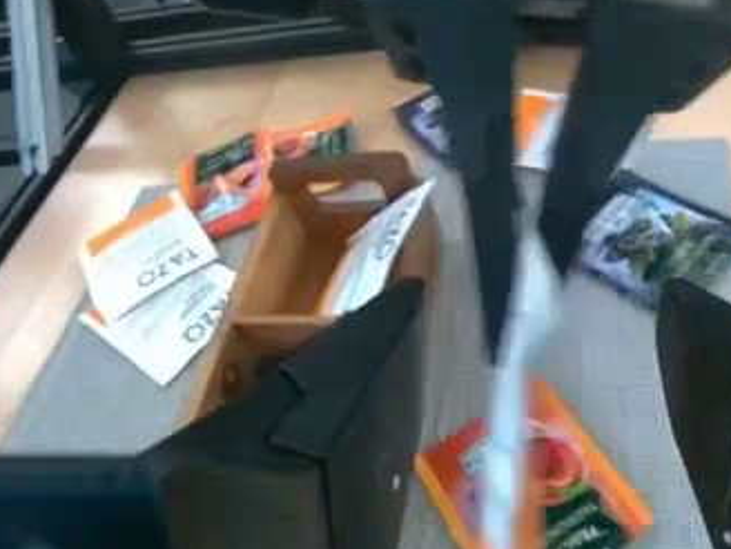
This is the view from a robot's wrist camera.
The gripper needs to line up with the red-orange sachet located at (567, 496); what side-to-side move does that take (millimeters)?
25 right
